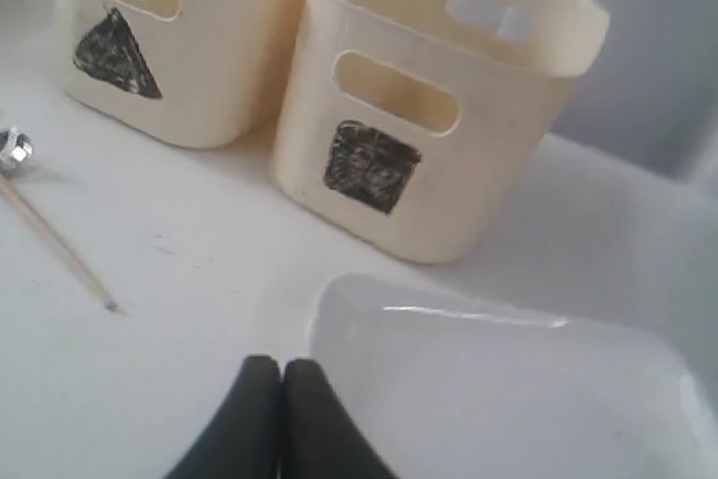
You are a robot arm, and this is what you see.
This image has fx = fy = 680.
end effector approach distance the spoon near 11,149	12.4 in
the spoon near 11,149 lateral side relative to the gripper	left
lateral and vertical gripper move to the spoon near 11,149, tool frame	6.5 in left, 1.3 in down
